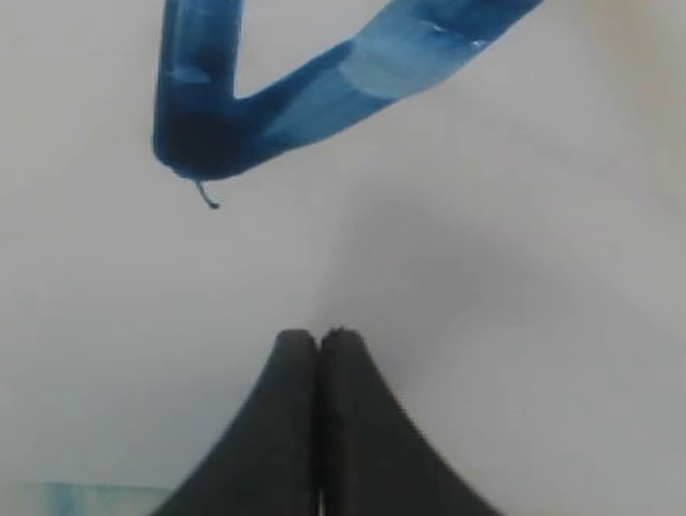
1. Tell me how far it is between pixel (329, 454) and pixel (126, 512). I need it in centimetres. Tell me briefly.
About 6.0 centimetres apart.
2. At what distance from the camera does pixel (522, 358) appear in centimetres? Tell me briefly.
Maybe 14.9 centimetres.
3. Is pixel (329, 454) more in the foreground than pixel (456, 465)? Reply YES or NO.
YES.
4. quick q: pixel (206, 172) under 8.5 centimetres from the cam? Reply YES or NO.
NO.
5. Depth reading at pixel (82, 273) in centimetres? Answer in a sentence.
The camera is 14.3 centimetres from pixel (82, 273).
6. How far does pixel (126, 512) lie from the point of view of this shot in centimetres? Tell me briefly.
Looks like 13.5 centimetres.
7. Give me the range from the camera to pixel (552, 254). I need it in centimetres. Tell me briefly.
15.5 centimetres.
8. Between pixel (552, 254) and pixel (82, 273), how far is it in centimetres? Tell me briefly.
Roughly 9.2 centimetres.
